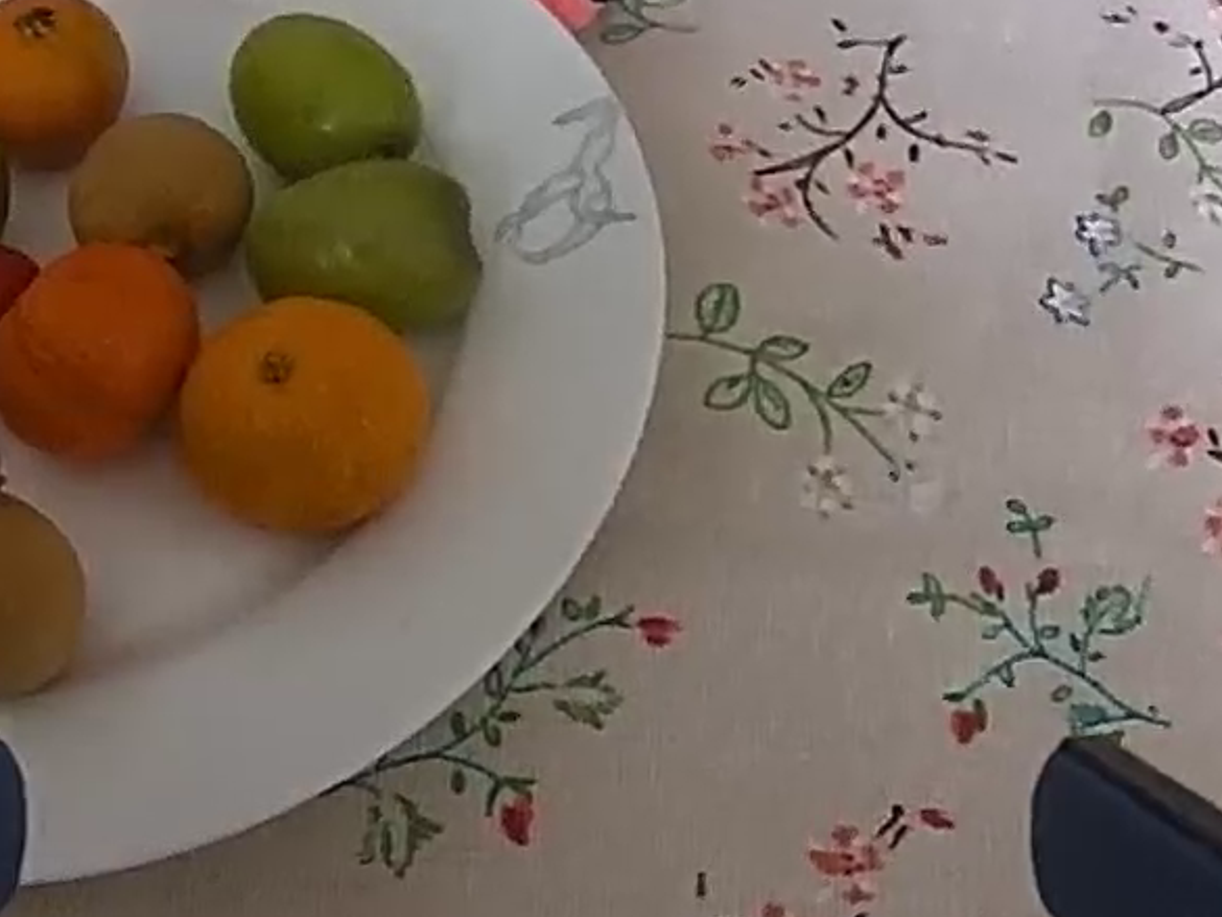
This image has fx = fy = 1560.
[request] Would cropping away the left half of this picture keep the part of the white plate at (x=251, y=669) in view?
[reply] No
[request] In a horizontally flipped, selfie-style version of this photo, is the white plate at (x=251, y=669) on the left or right?
[reply] Right
[request] Which side edge, left or right, would the orange fruit at (x=310, y=404) leave the frame through if it took the shortest horizontal path out?
[reply] Left
